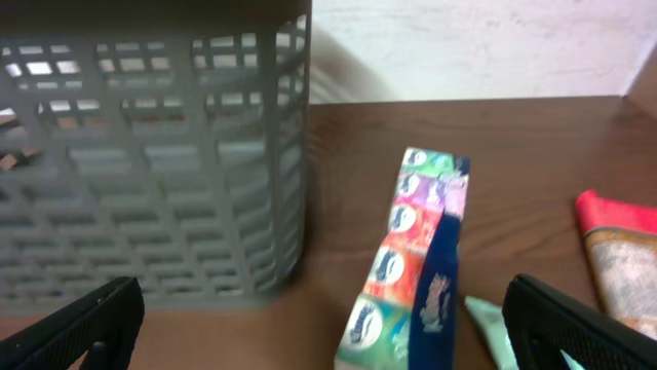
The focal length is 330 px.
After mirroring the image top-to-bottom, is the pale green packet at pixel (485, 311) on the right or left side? Right.
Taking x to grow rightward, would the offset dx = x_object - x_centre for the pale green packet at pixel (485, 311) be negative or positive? Positive.
